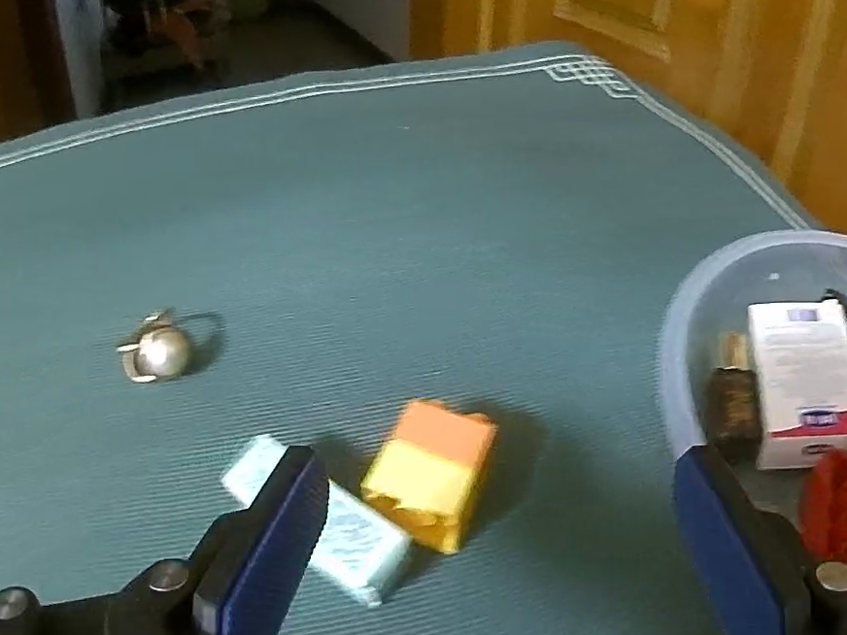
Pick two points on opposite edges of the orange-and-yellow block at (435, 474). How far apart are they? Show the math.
True size: about 3.4 cm
Edge pixels: (379, 453), (476, 489)
Size in pixels = sqrt((476 - 379)^2 + (489 - 453)^2) = 103 px
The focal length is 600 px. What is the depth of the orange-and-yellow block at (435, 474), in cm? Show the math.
Depth = focal length * true size / size in pixels = 600 * 3.4 / 103 = 19.8 cm
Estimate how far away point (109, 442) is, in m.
0.208
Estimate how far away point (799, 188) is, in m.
0.438
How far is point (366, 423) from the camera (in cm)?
23.4
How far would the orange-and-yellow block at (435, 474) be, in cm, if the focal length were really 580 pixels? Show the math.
Depth = focal length * true size / size in pixels = 580 * 3.4 / 103 = 19.1 cm
